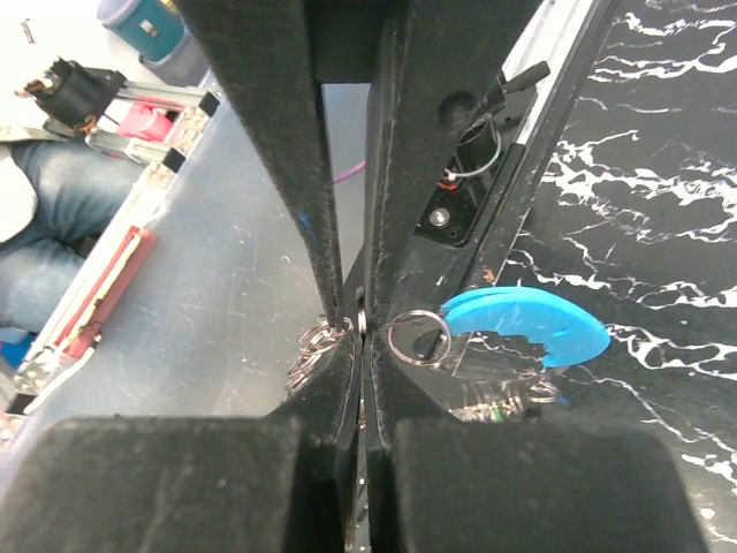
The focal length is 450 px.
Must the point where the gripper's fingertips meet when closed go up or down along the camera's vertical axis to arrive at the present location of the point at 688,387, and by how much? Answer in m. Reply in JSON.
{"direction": "down", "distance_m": 0.058}

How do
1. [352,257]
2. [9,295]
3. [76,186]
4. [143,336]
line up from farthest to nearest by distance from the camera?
[76,186]
[9,295]
[143,336]
[352,257]

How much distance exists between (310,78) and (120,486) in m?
0.071

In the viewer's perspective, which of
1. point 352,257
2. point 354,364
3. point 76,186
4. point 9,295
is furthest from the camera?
point 76,186

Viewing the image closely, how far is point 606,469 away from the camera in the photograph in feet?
0.101

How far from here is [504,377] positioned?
38.2 cm

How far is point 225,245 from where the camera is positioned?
0.594m

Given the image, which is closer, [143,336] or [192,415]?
[192,415]

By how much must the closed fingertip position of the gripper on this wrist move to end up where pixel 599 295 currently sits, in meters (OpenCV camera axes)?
(0.194, -0.008, 0.226)

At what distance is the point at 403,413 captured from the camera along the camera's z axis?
81mm

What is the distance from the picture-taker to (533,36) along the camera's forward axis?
0.514 metres

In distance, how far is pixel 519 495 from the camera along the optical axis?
3.0cm

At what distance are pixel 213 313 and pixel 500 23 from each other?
0.533 m

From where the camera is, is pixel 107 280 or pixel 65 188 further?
pixel 65 188

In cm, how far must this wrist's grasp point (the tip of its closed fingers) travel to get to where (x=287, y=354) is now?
35.2

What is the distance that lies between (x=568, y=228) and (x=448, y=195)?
0.123 m

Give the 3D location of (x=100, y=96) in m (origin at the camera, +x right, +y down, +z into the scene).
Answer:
(-0.497, -0.342, 0.827)

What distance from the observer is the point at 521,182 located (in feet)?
1.465

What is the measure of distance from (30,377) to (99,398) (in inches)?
6.53

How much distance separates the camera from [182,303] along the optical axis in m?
0.587

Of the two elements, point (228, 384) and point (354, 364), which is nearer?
point (354, 364)

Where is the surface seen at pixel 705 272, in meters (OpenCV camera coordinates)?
(0.263, -0.007, 0.349)

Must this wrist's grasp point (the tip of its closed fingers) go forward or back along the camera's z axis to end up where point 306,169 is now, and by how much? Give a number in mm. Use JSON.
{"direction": "back", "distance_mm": 50}

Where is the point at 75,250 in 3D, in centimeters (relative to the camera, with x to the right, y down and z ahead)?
(-61.2, -6.3, 93.2)

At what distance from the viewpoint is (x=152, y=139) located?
2.484 feet

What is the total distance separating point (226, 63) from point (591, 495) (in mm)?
79

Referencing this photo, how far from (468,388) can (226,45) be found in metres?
0.361
